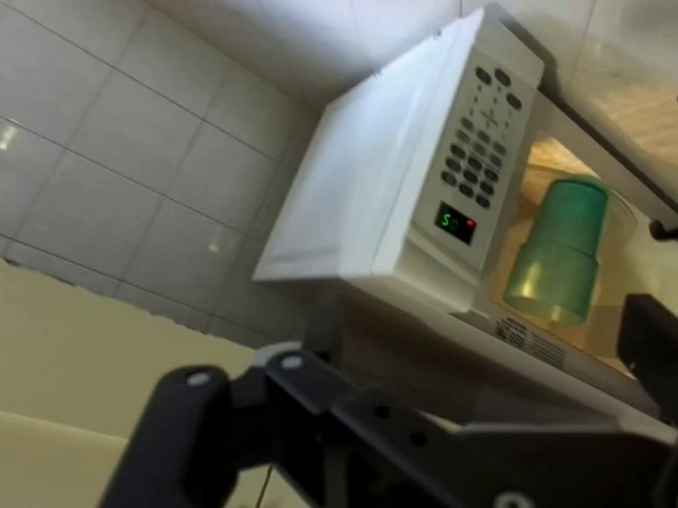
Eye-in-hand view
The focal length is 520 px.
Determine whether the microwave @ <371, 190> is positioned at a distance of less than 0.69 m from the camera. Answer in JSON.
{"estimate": true}
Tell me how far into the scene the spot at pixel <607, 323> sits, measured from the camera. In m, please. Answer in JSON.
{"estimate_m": 0.672}
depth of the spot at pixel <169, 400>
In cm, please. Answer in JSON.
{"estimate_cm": 10.4}
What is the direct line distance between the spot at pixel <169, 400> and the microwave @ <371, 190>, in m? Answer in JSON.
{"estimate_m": 0.345}
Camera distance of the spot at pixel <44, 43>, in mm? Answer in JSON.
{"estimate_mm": 583}
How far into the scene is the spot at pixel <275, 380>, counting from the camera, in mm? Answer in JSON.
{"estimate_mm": 111}
